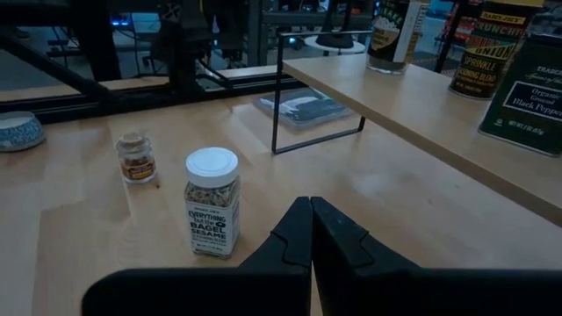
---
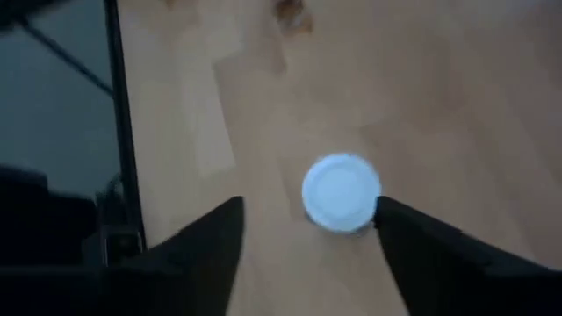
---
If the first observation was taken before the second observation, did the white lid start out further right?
No.
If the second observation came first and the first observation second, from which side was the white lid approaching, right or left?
Right.
